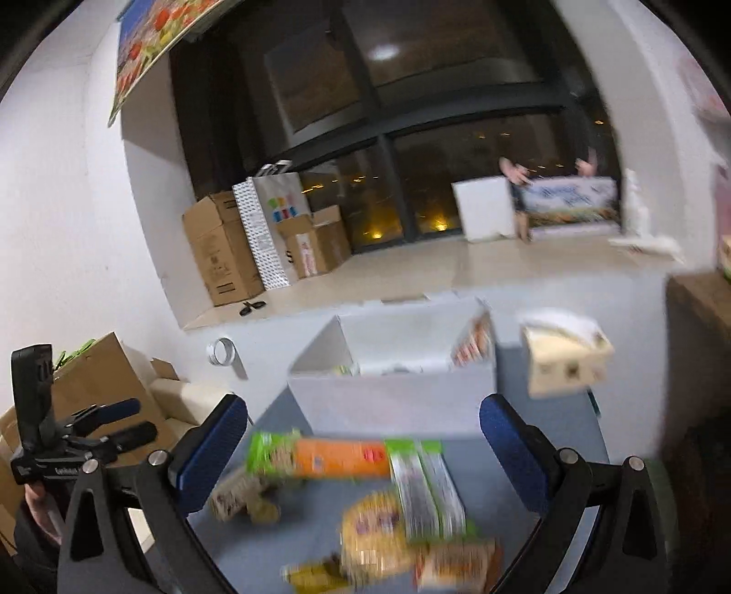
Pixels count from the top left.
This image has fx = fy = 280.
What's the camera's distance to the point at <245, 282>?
Roughly 89.7 cm.
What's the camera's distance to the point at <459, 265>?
Roughly 61.1 cm.
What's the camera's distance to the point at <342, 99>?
Roughly 85.5 cm.
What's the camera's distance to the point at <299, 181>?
Roughly 105.3 cm.
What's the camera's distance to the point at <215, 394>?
Roughly 86.9 cm.
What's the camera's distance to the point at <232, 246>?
Roughly 85.1 cm.
